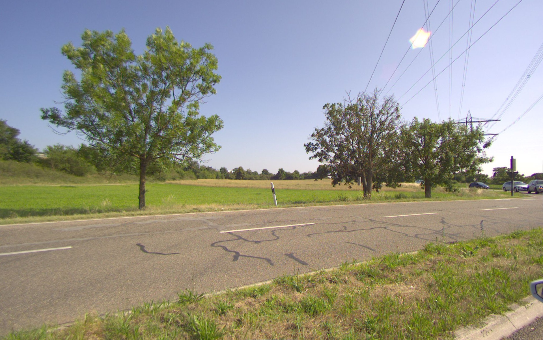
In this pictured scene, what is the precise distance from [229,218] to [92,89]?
635 centimetres

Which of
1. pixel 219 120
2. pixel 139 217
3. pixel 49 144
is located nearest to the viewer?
pixel 139 217

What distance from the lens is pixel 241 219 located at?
8412 mm

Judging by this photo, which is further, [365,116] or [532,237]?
[365,116]

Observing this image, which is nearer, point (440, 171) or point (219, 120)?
point (219, 120)

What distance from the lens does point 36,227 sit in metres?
6.83

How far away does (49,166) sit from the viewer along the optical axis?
50821 millimetres

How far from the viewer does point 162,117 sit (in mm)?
11846

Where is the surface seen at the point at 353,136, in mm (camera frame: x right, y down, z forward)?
(5456, -2318, 18913)

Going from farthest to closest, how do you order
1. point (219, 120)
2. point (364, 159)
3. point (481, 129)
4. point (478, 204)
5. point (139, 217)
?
point (481, 129)
point (364, 159)
point (478, 204)
point (219, 120)
point (139, 217)

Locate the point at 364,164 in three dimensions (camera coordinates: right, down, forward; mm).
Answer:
(5979, -488, 18380)

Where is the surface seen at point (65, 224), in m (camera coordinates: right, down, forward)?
(-5.47, 1.33, 7.31)

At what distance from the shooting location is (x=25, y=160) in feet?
165

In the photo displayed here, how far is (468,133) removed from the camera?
19.4 meters

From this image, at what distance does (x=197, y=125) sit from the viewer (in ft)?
44.1

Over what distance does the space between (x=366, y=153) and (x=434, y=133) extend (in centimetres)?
747

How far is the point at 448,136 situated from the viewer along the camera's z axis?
19.4 meters

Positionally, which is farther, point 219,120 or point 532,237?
point 219,120

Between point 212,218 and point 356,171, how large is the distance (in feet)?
44.0

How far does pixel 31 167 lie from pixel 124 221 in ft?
172

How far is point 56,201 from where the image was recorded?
1664 centimetres

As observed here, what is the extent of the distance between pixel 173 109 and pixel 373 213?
27.0ft

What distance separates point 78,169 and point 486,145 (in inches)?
2441
